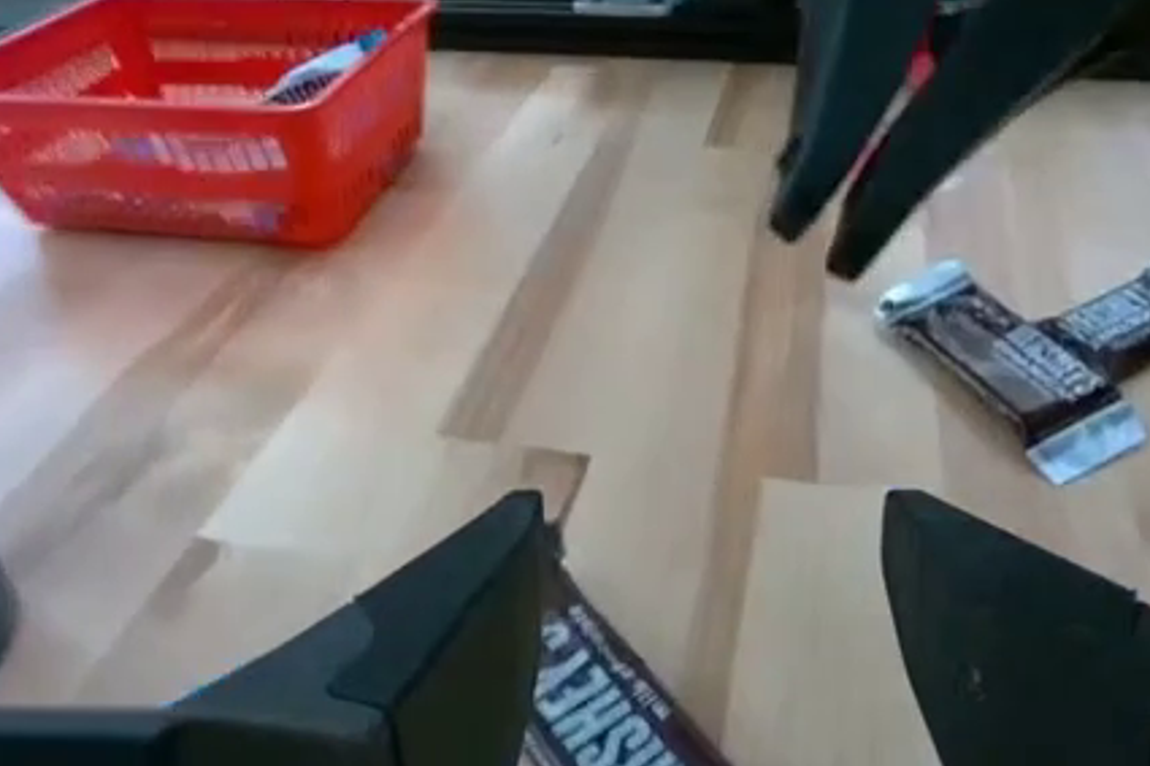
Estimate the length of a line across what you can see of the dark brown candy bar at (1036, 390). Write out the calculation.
Real size ≈ 7.6 cm
Edge pixels: (916, 280), (1111, 459)
Apparent size = sqrt((1111 - 916)^2 + (459 - 280)^2) = 265 px
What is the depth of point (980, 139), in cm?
9.0
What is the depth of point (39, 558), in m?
0.205
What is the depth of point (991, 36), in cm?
8.9
